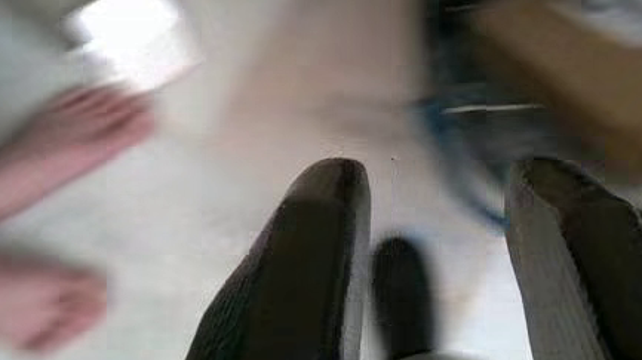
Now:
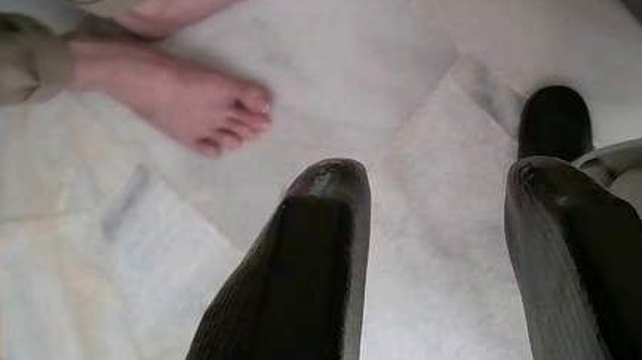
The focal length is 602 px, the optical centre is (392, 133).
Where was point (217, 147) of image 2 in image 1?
[47, 346]
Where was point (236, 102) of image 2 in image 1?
[66, 296]
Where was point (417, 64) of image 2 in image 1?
[258, 230]
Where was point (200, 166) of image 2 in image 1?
out of view
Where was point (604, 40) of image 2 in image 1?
[435, 185]
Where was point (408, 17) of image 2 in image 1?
[243, 183]
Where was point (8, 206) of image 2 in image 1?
out of view
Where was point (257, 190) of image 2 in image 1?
out of view
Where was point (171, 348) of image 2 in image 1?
out of view
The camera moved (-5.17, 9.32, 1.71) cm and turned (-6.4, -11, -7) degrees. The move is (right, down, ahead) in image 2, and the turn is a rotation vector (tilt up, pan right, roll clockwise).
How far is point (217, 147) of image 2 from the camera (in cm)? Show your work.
Match in image 1: (47, 346)
Lens distortion: small
Corrected for the turn = (47, 346) rotated by (6.4, 11, 7) degrees = (177, 227)
Parallax in y = 227 - 147 = 80 px
Pixels from centre = 227 - 133 = 94 px
Depth = (focal length × move down - pixels from centre × move ahead) / parallax = (602 × 9.32 - 94 × 1.71) / 80 = (5610.64 - 160.74) / 80 = 5449.9 / 80 = 68.1 cm
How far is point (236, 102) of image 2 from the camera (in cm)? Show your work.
Match in image 1: (66, 296)
Lens distortion: small
Corrected for the turn = (66, 296) rotated by (6.4, 11, 7) degrees = (196, 186)
Parallax in y = 186 - 102 = 84 px
Pixels from centre = 186 - 133 = 53 px
Depth = (focal length × move down - pixels from centre × move ahead) / parallax = (602 × 9.32 - 53 × 1.71) / 84 = (5610.64 - 90.63) / 84 = 5520.01 / 84 = 65.7 cm
